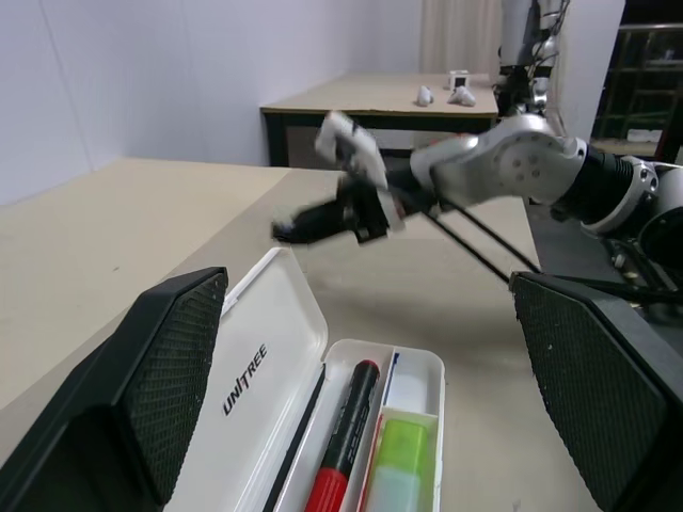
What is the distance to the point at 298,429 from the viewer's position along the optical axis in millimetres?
269

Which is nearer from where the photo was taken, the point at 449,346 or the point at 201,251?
the point at 449,346

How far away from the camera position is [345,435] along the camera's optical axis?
0.25m

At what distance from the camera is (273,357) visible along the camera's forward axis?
0.910ft

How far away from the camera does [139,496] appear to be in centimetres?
6.5

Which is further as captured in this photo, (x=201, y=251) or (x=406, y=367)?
(x=201, y=251)

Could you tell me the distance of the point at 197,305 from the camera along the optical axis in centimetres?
8.3

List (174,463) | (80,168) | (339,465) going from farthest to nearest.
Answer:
(80,168) → (339,465) → (174,463)

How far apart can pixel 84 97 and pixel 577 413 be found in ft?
2.86

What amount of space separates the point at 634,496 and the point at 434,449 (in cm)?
20.3

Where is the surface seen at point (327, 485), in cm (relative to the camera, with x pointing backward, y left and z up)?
(-22.7, 0.7, -12.5)

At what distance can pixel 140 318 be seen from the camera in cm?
7.0

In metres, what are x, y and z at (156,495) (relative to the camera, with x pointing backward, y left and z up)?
(-0.067, 0.029, -0.038)

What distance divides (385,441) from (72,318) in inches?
12.93

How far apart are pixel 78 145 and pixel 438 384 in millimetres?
741

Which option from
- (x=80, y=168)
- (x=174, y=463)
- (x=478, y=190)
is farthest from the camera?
(x=80, y=168)

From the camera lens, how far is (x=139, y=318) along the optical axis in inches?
2.75

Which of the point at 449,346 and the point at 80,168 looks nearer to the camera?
the point at 449,346

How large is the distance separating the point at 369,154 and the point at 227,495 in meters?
0.25

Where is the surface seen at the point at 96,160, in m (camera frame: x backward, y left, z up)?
(-0.764, 0.446, 0.178)

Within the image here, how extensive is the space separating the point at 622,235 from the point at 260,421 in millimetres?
302

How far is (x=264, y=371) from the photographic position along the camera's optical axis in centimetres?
26.5

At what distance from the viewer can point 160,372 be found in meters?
0.07
